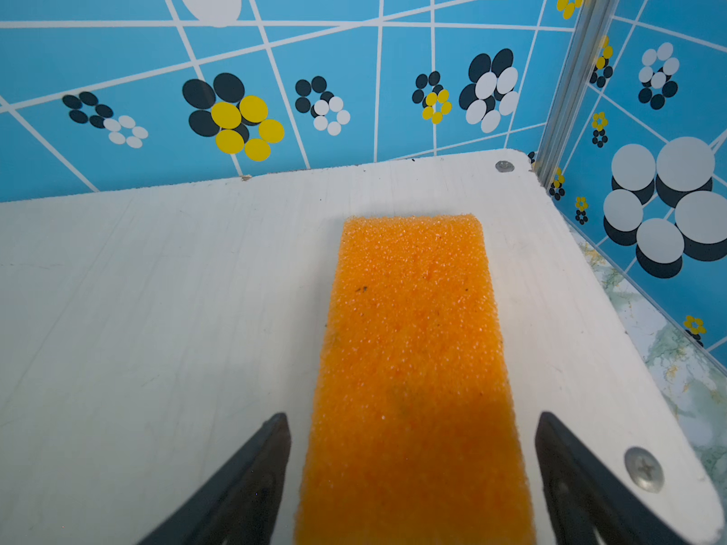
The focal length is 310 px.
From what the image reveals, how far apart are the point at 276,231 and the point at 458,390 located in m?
0.134

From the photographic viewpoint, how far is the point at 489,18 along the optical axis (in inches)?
16.02

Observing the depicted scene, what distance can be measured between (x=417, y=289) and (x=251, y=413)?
0.081 meters

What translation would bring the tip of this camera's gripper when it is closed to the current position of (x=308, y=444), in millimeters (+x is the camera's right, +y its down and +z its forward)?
(-31, 7, 11)

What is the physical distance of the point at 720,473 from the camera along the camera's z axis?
1.088 ft

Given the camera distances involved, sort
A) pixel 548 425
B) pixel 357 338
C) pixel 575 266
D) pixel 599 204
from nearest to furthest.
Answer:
pixel 548 425 < pixel 357 338 < pixel 575 266 < pixel 599 204

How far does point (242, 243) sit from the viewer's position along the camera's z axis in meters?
0.188

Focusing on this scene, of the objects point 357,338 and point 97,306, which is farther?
point 97,306

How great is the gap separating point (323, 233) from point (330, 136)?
1.122 ft

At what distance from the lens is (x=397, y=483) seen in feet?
0.308

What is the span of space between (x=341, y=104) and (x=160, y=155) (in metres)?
0.244

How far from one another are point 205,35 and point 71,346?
0.336 meters

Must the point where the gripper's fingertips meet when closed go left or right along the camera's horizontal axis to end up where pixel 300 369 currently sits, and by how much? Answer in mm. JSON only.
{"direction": "left", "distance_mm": 40}

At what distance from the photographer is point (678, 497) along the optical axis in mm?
91

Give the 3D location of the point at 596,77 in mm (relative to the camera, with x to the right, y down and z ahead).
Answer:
(417, -328, 471)

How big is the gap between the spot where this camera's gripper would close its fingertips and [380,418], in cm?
1.2

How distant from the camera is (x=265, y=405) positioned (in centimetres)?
13.5

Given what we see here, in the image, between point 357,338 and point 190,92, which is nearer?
point 357,338

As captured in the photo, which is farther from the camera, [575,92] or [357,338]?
[575,92]

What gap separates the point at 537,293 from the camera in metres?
0.140

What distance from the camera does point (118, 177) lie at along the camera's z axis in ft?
1.437

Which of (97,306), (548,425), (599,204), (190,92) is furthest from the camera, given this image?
(599,204)

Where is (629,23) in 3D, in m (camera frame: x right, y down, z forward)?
(0.412, -0.363, 0.395)

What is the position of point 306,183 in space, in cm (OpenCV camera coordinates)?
(-3.6, -5.7, 21.1)

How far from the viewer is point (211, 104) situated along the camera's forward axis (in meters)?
0.404

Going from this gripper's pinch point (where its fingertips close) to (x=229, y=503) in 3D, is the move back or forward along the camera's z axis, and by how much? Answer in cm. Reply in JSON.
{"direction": "back", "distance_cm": 2.0}

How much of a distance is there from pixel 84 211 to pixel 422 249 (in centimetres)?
22.2
